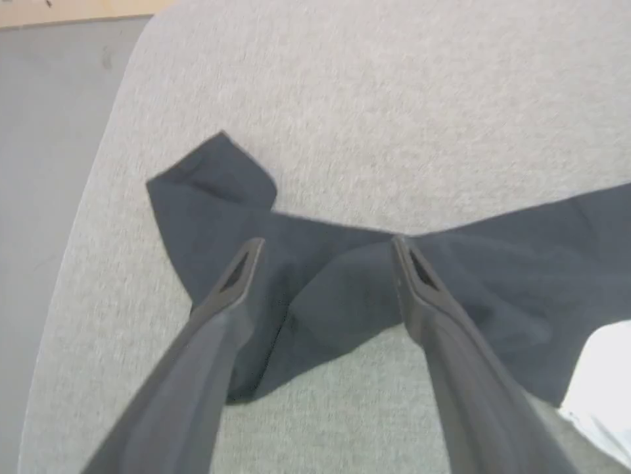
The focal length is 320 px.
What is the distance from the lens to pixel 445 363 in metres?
0.072

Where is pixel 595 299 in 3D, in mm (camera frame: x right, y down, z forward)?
(142, 32, 159)

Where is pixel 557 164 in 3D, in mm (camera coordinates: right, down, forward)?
(148, -45, 192)

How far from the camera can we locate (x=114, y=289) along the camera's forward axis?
0.208m

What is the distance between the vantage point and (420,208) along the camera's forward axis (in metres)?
0.192

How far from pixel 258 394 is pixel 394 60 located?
0.785 ft

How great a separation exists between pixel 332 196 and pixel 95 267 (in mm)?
166

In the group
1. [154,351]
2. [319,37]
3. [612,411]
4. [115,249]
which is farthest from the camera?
[319,37]

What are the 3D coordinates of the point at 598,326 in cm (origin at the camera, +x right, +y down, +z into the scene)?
(14.2, 4.5, 15.7)

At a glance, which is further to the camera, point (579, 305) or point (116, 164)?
point (116, 164)

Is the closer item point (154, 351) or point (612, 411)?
point (612, 411)

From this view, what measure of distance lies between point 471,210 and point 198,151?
0.181m

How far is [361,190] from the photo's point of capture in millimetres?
201

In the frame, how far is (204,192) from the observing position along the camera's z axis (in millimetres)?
212

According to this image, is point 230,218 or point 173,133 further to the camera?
point 173,133

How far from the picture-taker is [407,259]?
10.0 cm

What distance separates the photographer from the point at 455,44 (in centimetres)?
23.1

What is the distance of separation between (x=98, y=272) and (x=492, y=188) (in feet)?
0.848

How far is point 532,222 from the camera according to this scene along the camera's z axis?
181 mm

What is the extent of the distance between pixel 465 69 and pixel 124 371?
0.979 feet

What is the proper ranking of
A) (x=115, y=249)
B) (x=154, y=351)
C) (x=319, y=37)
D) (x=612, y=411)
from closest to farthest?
1. (x=612, y=411)
2. (x=154, y=351)
3. (x=115, y=249)
4. (x=319, y=37)

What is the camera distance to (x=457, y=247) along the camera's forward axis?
6.99 inches

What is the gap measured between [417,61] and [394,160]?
0.284 ft
